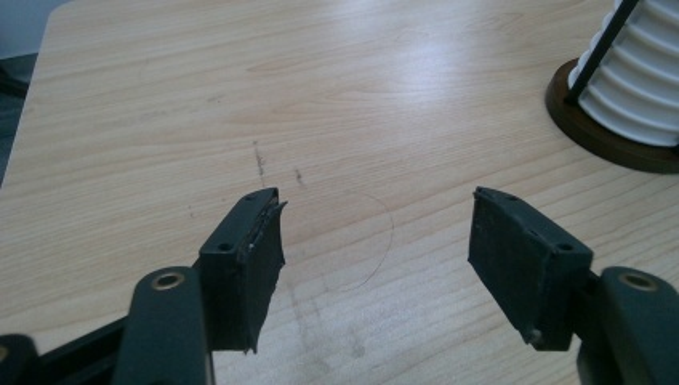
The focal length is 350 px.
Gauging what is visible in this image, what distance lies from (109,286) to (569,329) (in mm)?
188

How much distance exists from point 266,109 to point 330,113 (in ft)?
0.149

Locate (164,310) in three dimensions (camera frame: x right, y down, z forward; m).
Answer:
(-0.031, 0.021, 0.061)

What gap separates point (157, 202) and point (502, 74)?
257mm

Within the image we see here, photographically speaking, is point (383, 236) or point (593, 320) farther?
point (383, 236)

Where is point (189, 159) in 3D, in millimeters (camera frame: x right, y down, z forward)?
(-94, -21, 218)

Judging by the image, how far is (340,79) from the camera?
0.867ft

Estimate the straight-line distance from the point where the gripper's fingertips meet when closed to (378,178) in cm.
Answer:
9.5

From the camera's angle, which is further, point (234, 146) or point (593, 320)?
point (234, 146)

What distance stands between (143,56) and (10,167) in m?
0.128

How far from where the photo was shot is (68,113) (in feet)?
0.811

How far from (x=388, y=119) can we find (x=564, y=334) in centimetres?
18.3

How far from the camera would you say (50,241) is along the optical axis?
0.185 metres

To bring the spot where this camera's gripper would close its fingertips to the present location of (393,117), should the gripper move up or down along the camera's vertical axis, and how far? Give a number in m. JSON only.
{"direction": "up", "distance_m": 0.059}

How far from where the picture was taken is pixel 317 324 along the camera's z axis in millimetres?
156

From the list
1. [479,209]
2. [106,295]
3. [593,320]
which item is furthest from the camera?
[106,295]

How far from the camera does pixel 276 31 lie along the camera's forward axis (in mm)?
307

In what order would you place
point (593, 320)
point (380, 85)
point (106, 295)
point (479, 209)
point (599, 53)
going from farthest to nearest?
point (380, 85)
point (599, 53)
point (106, 295)
point (479, 209)
point (593, 320)

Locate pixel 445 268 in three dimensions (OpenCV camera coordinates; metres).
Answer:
(0.052, 0.037, 0.171)

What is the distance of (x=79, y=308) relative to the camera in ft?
0.533

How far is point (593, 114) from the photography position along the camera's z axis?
0.702ft

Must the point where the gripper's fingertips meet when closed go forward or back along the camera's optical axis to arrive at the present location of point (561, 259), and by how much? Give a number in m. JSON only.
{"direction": "back", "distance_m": 0.046}

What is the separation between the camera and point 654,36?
0.174m

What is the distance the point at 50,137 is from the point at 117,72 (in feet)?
0.243

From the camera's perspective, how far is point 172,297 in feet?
0.209

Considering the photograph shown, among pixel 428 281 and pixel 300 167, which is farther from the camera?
pixel 300 167

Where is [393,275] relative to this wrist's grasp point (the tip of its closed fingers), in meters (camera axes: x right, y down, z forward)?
(0.016, 0.033, 0.056)
